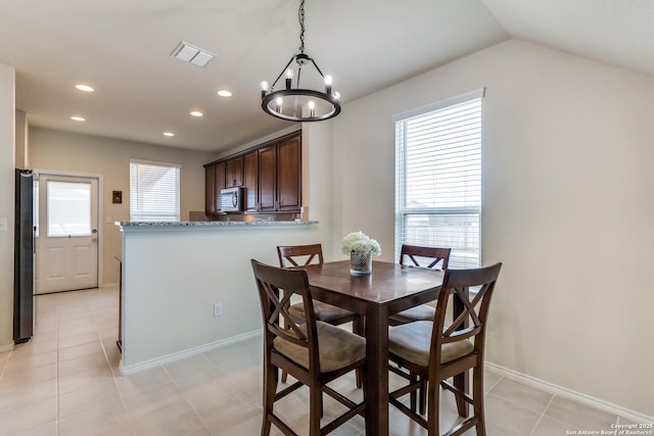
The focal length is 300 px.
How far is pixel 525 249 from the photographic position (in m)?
2.26

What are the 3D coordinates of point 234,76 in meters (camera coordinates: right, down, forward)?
(-0.90, -1.39, 2.96)

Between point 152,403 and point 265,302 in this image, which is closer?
point 265,302

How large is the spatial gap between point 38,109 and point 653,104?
6.03 metres

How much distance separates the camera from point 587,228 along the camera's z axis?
1.99m

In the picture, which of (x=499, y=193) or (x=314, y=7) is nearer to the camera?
(x=314, y=7)

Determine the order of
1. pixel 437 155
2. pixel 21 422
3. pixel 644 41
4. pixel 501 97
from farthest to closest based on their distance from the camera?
pixel 437 155 → pixel 501 97 → pixel 21 422 → pixel 644 41

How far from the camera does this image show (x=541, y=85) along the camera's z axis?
7.13 feet

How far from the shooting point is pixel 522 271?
2270 mm

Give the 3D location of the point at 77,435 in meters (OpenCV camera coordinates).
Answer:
(-1.39, 1.21, 1.68)

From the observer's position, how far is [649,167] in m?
1.78

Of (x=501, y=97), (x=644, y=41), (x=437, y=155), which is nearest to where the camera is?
(x=644, y=41)

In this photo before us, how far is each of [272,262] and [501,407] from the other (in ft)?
7.40

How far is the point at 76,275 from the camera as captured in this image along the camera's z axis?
505 centimetres

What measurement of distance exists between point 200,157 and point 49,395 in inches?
201

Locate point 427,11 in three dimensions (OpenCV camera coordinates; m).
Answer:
(0.67, -1.38, 2.02)

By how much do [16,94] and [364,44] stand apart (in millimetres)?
3877

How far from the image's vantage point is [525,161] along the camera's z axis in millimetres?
2254

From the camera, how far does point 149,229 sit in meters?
2.43

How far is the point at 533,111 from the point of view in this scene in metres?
2.21

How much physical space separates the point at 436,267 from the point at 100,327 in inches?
143

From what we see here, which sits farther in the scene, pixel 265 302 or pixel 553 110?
pixel 553 110

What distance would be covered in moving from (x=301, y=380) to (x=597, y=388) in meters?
1.96
